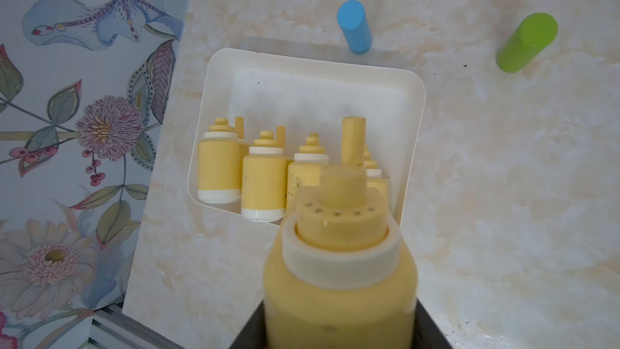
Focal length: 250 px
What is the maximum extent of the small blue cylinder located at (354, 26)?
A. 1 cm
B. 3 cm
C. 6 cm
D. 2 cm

C

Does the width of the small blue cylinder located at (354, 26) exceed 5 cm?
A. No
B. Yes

A

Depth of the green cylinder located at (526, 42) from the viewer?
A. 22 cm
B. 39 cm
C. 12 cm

A

